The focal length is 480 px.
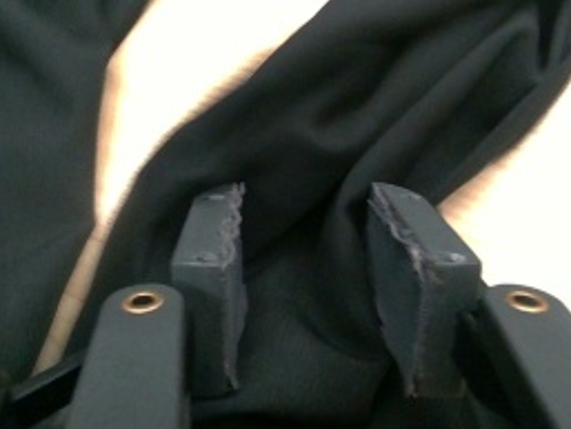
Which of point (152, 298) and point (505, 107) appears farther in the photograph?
point (505, 107)

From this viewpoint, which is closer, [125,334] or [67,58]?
[125,334]

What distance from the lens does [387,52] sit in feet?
0.452

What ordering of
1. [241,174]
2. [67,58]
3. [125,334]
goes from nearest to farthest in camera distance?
1. [125,334]
2. [241,174]
3. [67,58]

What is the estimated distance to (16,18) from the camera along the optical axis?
0.169 m

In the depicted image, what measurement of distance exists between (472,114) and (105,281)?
108 millimetres

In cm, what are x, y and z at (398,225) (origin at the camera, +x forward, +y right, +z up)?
(8.8, 2.0, -0.2)

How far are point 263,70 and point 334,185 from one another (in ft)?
0.117

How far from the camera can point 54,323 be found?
121 mm

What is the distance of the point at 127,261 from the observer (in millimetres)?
119

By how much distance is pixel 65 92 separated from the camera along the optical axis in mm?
160

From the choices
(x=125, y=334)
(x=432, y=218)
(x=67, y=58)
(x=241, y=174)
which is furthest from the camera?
(x=67, y=58)

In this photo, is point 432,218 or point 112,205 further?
point 112,205

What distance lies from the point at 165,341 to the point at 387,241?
0.148ft

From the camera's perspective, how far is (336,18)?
0.130 metres

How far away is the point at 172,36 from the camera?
6.84 inches

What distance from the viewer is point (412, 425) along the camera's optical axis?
0.300 feet

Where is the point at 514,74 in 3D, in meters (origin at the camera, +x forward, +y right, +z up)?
(0.136, 0.064, 0.039)

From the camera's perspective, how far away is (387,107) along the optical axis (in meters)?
0.132

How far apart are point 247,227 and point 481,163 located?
0.062 meters

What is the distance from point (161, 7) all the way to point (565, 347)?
17.5 centimetres

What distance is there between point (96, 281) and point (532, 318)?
9.7cm

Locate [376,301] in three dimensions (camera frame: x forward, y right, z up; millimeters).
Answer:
(98, 18, -17)
